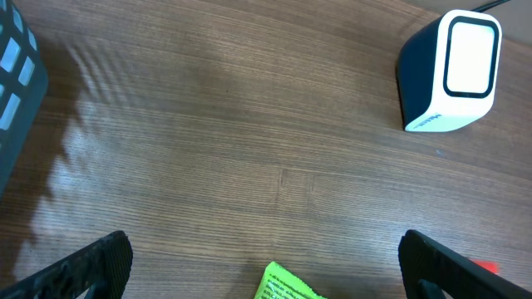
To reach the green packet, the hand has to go right.
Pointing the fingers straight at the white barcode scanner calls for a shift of 20 cm right and 3 cm up.
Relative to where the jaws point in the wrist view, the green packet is 15 cm down.
